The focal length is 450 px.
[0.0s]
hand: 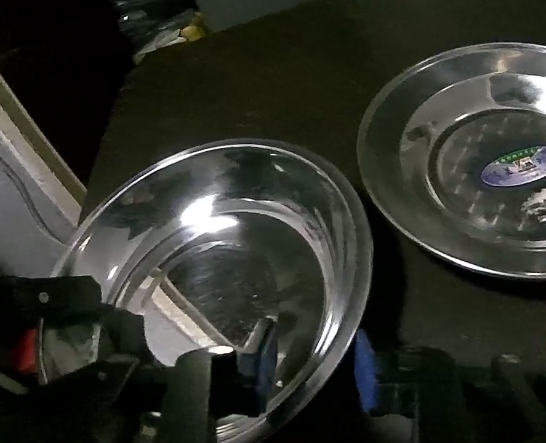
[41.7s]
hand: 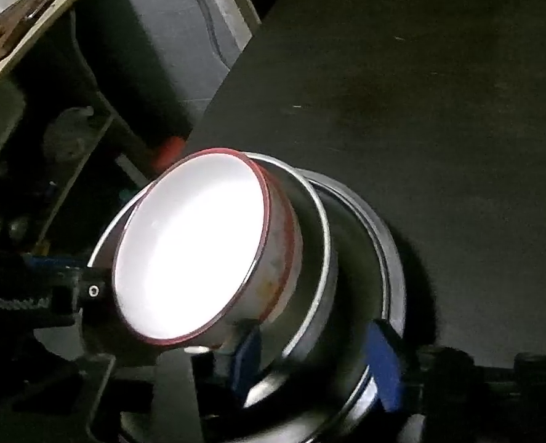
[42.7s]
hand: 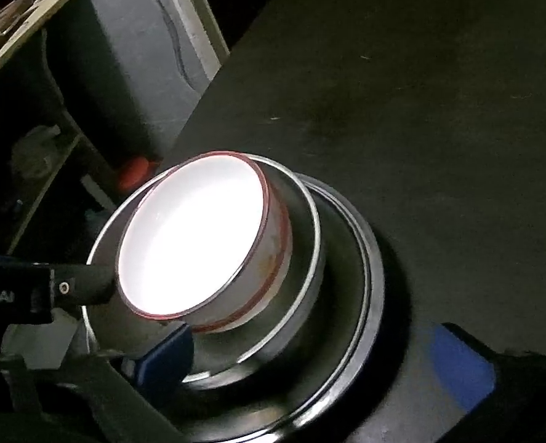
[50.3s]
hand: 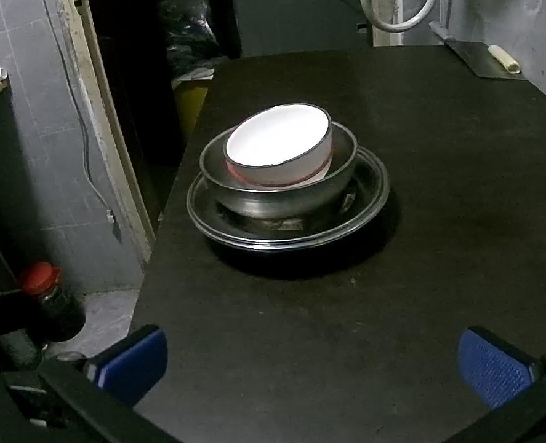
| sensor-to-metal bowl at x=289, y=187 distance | 13.4 in |
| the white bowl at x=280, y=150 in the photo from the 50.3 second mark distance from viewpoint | 13.3 in |
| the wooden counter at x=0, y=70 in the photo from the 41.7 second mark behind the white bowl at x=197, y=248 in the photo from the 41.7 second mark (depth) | 21.6 in |
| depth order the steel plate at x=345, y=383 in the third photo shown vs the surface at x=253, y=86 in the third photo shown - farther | the surface at x=253, y=86 in the third photo shown |
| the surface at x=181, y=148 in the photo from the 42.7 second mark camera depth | 14.3 in |
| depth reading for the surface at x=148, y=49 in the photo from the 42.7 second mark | 40.6 in |
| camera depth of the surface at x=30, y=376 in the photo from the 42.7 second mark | 3.2 in |
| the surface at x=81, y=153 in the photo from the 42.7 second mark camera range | 48.7 in |
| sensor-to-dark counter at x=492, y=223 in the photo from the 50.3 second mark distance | 13.5 in |
